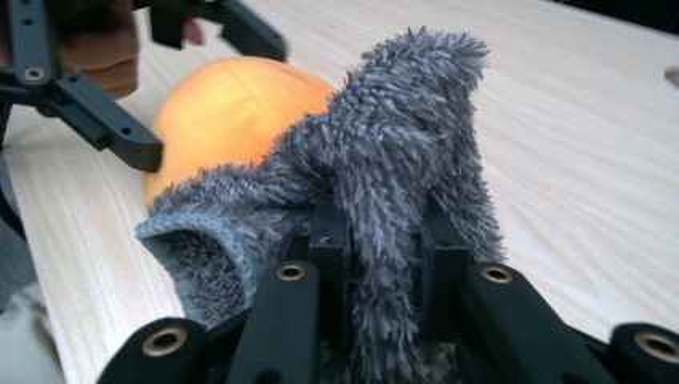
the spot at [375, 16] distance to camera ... 43.8 cm.
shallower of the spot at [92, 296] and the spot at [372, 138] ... The spot at [372, 138].
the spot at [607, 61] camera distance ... 35.1 cm.
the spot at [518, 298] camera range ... 6.1 cm.
